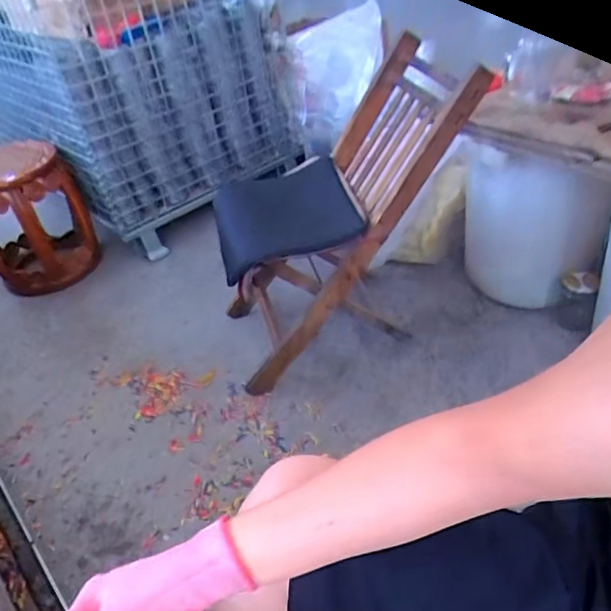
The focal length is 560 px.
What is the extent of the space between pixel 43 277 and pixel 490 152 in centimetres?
125.6

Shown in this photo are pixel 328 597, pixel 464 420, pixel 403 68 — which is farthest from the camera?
pixel 403 68

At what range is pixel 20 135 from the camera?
5.896 feet

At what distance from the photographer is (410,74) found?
3.796 ft

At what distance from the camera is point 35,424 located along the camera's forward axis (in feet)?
4.229

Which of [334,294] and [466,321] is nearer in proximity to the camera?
[334,294]

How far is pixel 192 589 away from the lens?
0.375 metres

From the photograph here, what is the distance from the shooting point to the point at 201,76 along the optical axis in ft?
5.195

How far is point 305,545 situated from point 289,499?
0.032 metres

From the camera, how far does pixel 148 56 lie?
1487 millimetres

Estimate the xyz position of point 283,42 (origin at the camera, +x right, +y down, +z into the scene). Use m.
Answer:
(-0.068, -0.826, 1.750)

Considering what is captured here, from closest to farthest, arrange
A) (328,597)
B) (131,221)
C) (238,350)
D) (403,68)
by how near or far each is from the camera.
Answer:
(328,597) < (403,68) < (238,350) < (131,221)

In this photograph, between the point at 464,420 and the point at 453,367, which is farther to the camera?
the point at 453,367

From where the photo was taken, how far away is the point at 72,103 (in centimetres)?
144.8

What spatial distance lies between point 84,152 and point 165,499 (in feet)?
3.211

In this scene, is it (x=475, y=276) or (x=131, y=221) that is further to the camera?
(x=131, y=221)

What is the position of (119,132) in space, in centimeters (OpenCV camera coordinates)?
(-50.9, -47.3, 152.3)

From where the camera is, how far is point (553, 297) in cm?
133.8

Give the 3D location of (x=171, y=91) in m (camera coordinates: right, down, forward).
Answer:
(-0.375, -0.599, 1.561)

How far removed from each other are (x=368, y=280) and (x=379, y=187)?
294mm

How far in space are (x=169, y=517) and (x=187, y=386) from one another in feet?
1.076

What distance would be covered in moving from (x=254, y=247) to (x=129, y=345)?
1.495 feet

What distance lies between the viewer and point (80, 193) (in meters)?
1.641
